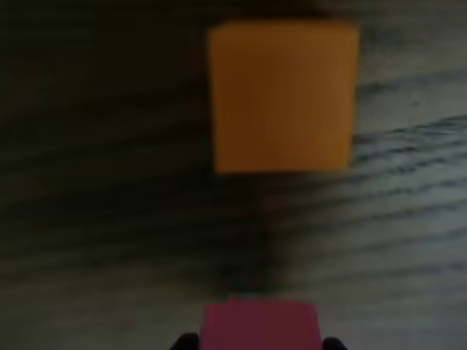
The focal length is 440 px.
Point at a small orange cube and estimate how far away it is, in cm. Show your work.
Position in the image: (283, 62)
Edges: (282, 22), (286, 170)
Apparent span = √((286 - 282)² + (170 - 22)²) = 148 px
Real span ≈ 2.6 cm
Distance from the camera = focal length × real span / apparent span = 440 × 2.6 / 148 = 7.7 cm
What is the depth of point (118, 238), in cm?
11.9
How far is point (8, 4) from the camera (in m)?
0.094
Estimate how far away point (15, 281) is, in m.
0.126
